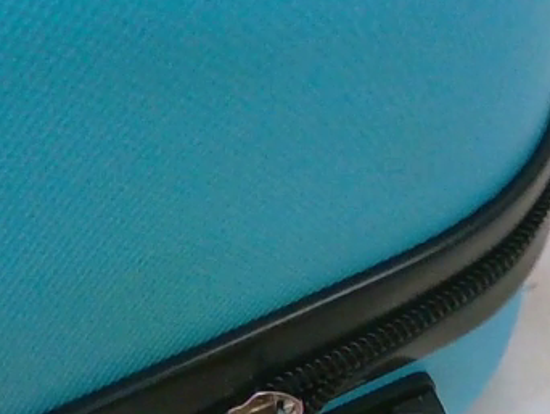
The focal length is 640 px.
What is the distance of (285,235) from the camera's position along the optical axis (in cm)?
8.7

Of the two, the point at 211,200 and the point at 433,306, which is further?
the point at 433,306

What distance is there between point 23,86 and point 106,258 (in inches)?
0.93

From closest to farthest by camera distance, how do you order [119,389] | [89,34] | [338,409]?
[89,34]
[119,389]
[338,409]

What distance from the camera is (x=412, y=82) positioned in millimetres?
82

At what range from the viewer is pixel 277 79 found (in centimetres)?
7.4

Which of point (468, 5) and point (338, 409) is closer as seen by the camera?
point (468, 5)

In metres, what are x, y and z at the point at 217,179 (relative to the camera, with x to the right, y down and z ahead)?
(-0.007, -0.003, 0.078)

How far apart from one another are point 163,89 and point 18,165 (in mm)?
17

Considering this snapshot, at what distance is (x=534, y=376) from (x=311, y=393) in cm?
13.3

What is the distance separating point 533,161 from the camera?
10.4cm

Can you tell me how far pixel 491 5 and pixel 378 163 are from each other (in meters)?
0.024

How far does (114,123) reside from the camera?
0.225 feet

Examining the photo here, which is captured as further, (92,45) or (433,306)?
(433,306)

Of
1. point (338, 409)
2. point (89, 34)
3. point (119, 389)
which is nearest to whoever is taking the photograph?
point (89, 34)

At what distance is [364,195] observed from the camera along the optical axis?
0.290ft

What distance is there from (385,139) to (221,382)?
0.041 metres

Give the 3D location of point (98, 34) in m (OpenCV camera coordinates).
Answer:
(-0.017, -0.017, 0.063)

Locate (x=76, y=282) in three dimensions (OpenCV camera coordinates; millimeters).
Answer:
(-24, 9, 77)

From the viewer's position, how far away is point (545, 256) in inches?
8.90

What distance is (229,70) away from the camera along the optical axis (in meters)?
0.071

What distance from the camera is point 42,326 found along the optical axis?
0.257ft
